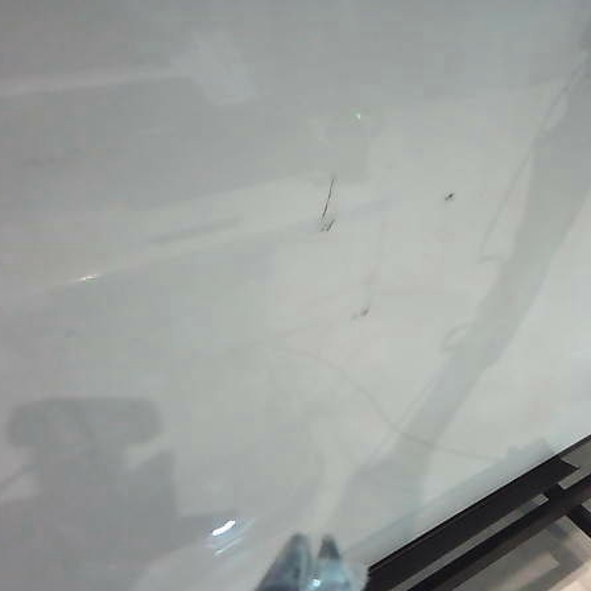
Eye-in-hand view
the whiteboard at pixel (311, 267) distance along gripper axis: 13.7 in.
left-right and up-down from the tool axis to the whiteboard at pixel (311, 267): 1.5 in left, then 4.1 in down.
